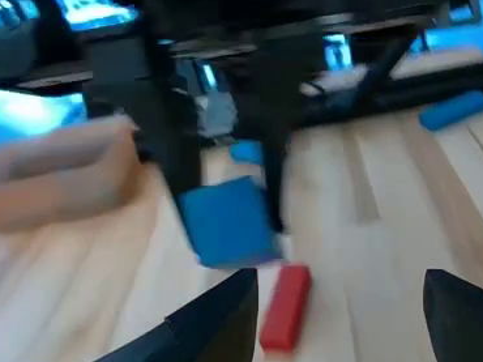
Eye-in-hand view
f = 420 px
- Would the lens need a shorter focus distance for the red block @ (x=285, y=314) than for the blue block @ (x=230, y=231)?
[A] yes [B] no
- B
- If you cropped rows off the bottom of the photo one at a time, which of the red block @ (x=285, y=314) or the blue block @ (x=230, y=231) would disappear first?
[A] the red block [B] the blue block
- A
